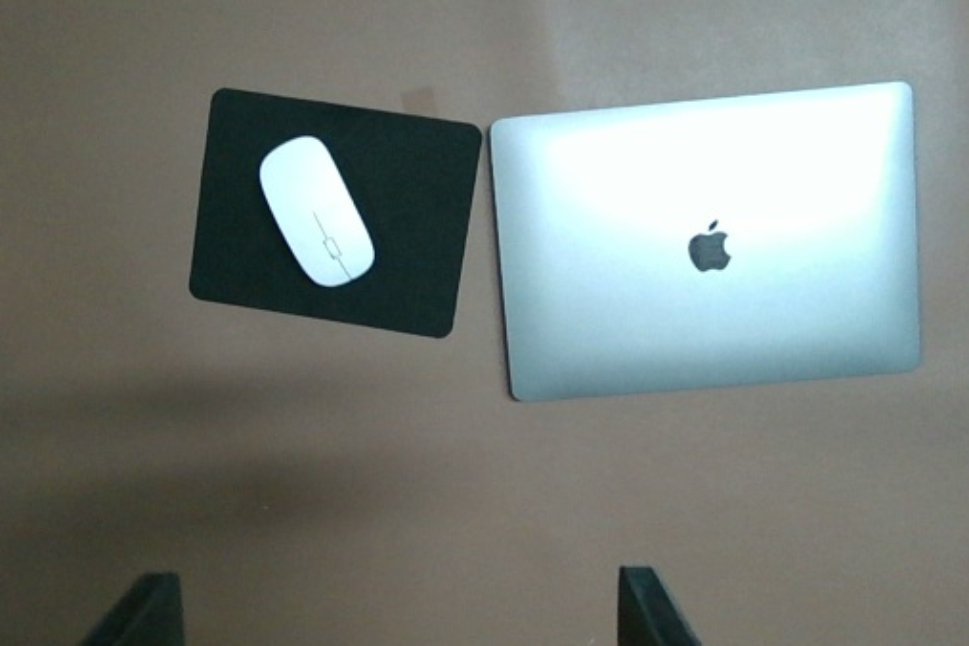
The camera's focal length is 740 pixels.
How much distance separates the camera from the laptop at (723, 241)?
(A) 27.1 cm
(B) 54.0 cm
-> (B) 54.0 cm
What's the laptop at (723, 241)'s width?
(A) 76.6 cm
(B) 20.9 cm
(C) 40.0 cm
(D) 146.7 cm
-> (B) 20.9 cm
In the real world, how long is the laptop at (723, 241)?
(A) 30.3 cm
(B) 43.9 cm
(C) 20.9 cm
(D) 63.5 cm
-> (A) 30.3 cm
